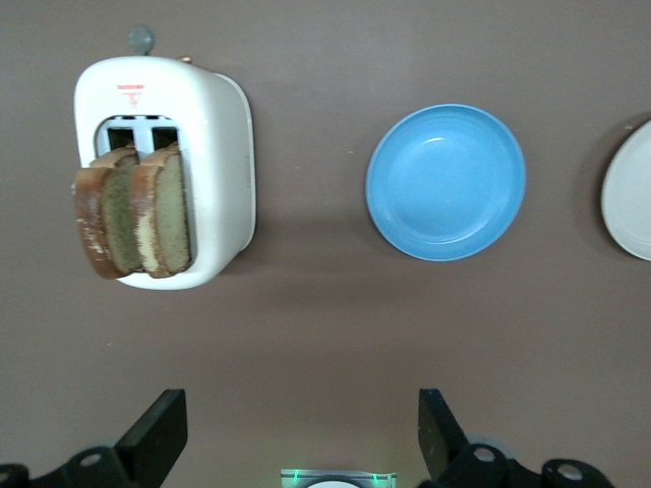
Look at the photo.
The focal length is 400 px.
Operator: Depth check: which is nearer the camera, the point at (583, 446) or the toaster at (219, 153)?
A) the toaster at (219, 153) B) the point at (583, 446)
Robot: A) the toaster at (219, 153)
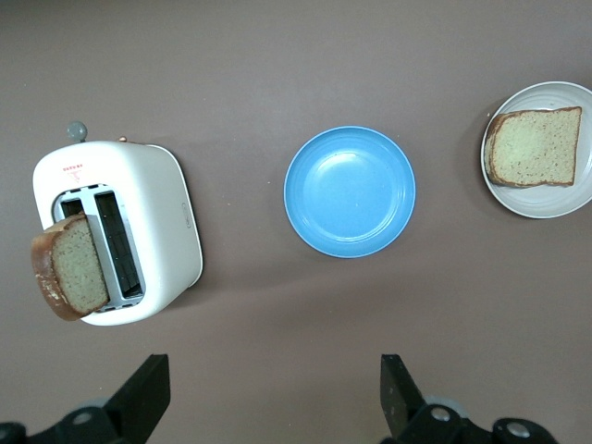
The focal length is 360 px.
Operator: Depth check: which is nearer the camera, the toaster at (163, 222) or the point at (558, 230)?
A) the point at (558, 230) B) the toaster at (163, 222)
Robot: B) the toaster at (163, 222)
